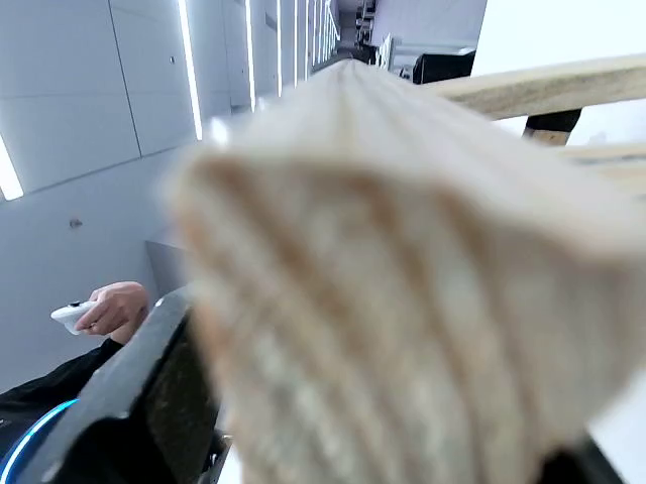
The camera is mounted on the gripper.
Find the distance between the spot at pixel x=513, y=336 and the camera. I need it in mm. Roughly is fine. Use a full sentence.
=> The spot at pixel x=513, y=336 is at a depth of 57 mm.
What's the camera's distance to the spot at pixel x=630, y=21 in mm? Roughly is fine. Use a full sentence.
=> From where the picture was taken, the spot at pixel x=630, y=21 is about 237 mm away.
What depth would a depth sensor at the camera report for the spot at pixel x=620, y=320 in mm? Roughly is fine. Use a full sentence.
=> The distance between the lens and the spot at pixel x=620, y=320 is 56 mm.
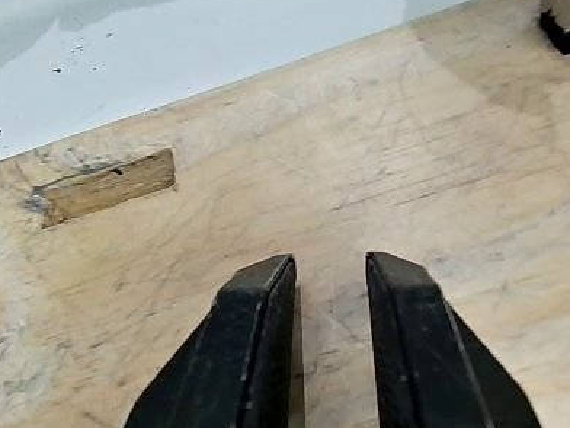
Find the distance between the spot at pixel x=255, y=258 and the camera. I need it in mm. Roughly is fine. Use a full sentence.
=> The spot at pixel x=255, y=258 is at a depth of 111 mm.
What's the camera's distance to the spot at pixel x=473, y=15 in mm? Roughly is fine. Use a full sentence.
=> From where the picture was taken, the spot at pixel x=473, y=15 is about 137 mm away.
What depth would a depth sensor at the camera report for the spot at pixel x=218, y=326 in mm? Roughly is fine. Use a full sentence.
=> The distance between the lens and the spot at pixel x=218, y=326 is 71 mm.
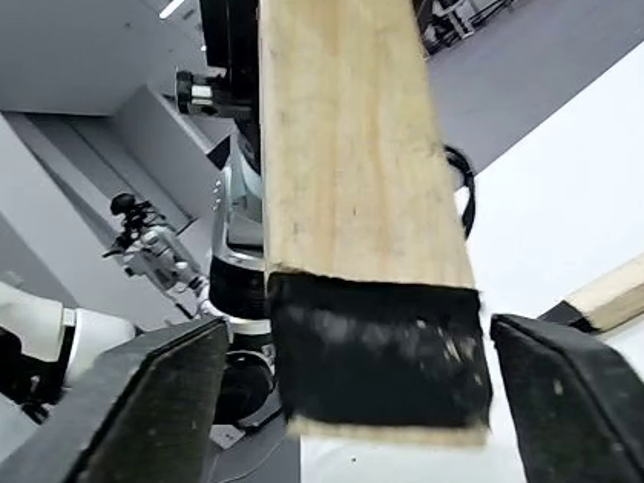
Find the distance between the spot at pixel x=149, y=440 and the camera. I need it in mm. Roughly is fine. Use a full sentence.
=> The spot at pixel x=149, y=440 is at a depth of 69 mm.
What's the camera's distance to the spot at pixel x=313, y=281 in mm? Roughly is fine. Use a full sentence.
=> From where the picture was taken, the spot at pixel x=313, y=281 is about 94 mm away.
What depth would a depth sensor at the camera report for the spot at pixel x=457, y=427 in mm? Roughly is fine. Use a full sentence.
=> The distance between the lens and the spot at pixel x=457, y=427 is 84 mm.
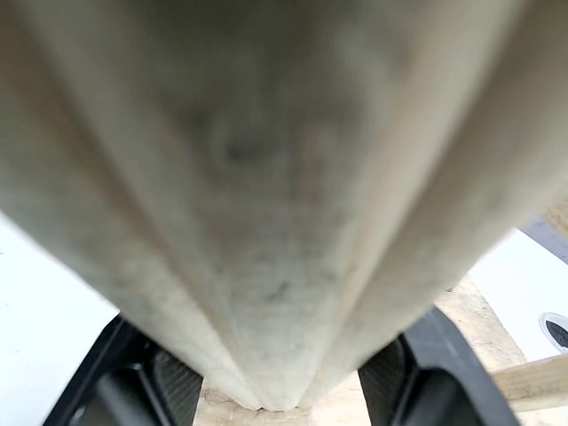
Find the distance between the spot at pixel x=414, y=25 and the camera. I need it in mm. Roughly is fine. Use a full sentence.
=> The spot at pixel x=414, y=25 is at a depth of 27 mm.
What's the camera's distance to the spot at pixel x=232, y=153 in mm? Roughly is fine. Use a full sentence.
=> From where the picture was taken, the spot at pixel x=232, y=153 is about 33 mm away.
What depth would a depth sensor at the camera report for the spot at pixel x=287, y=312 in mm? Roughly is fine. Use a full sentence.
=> The distance between the lens and the spot at pixel x=287, y=312 is 53 mm.
